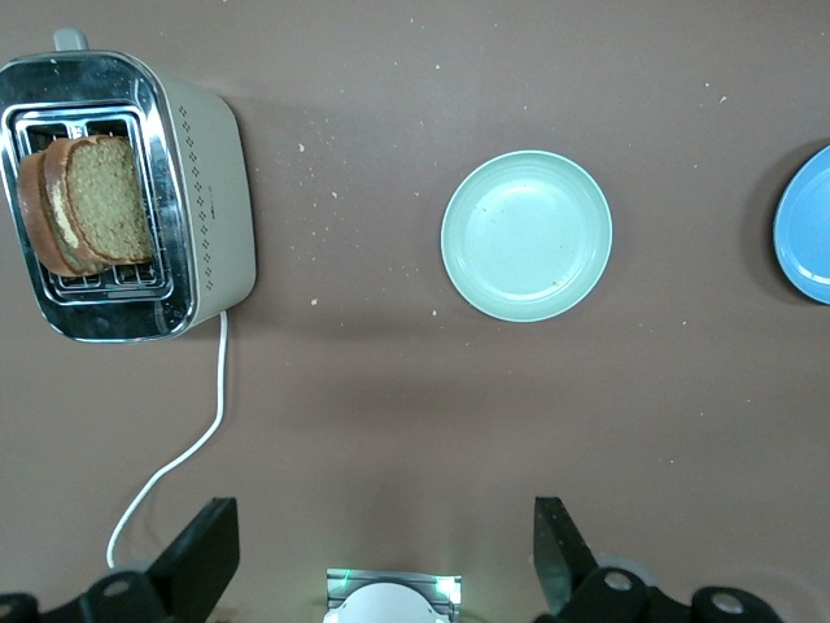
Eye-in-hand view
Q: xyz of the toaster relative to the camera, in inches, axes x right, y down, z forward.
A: (-11.1, -7.3, 16.0)
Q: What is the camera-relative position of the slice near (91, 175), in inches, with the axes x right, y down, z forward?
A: (-10.4, -4.5, 15.8)
